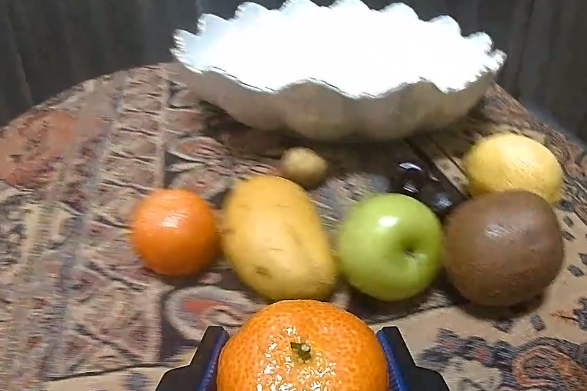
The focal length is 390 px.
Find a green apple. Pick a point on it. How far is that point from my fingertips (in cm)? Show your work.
Where the fingertips would meet: pixel (301, 338), depth ~ 13.1 cm
Green apple: pixel (388, 237), depth ~ 15.6 cm
Ahead = object depth - fingertip depth = 15.6 - 13.1 = 2.5 cm
Right of the fingertips ~ 3.6 cm
Down from the fingertips ~ -3.5 cm
Total distance = sqrt(ahead**2 + right**2 + down**2) = sqrt(2.5**2 + 3.6**2 + (-3.5)**2) = 5.6 cm
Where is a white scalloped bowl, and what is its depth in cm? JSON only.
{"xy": [345, 70], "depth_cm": 37.9}
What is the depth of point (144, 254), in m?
0.176
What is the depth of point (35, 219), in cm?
22.0
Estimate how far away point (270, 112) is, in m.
0.233
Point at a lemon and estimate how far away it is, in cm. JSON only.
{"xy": [503, 160], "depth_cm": 18.9}
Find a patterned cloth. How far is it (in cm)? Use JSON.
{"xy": [35, 314], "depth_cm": 16.6}
